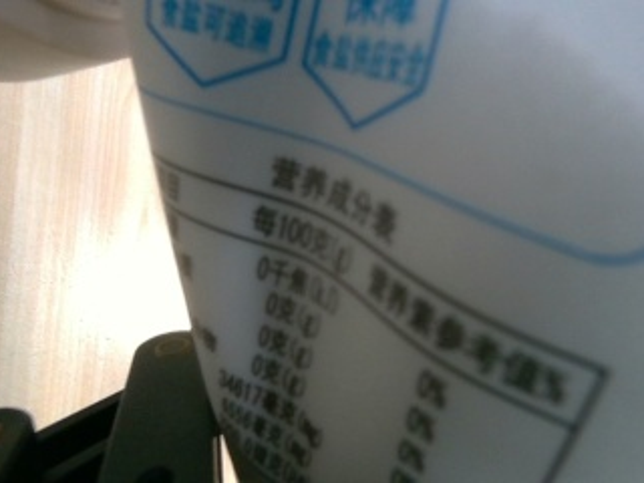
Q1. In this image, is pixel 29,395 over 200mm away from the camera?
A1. No

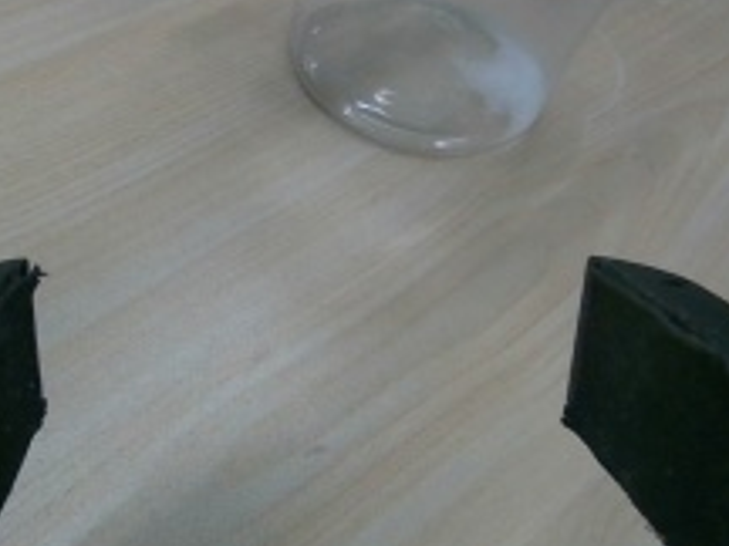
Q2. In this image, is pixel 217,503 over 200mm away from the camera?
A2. No

